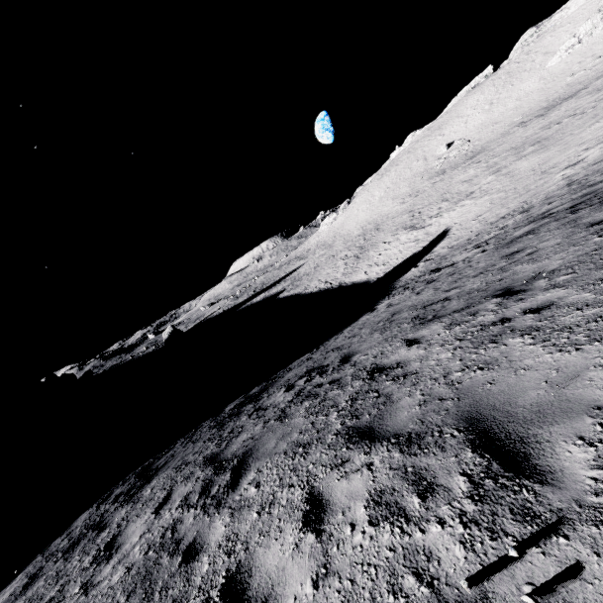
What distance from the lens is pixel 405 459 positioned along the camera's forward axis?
3253 millimetres

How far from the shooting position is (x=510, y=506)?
2.25 meters

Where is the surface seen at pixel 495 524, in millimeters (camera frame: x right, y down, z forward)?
(1335, 1533, 2201)

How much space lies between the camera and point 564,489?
214cm

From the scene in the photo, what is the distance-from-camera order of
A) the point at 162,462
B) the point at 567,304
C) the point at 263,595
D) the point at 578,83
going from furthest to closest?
the point at 578,83, the point at 162,462, the point at 567,304, the point at 263,595

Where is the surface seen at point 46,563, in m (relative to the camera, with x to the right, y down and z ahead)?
(-5.36, 5.51, 6.55)

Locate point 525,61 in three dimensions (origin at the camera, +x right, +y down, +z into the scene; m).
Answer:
(40.13, -42.98, 57.62)

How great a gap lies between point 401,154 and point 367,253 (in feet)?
156

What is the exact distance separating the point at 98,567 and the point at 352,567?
498cm

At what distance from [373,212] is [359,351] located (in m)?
63.8

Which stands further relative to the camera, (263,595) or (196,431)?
(196,431)

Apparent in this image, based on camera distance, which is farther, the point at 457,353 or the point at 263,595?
the point at 457,353

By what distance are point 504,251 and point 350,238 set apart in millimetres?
56580

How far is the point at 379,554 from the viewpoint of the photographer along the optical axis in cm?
251

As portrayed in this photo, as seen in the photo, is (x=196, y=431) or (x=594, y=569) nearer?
(x=594, y=569)

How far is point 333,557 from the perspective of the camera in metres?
2.74

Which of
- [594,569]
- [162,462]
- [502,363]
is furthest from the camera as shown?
[162,462]

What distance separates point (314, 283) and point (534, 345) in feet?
149

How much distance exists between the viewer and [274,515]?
3725 mm

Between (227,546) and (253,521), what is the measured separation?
39 cm

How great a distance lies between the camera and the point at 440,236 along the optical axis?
101 ft

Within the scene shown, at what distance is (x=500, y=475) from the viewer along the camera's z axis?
249 centimetres

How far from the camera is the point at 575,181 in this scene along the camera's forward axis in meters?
15.0
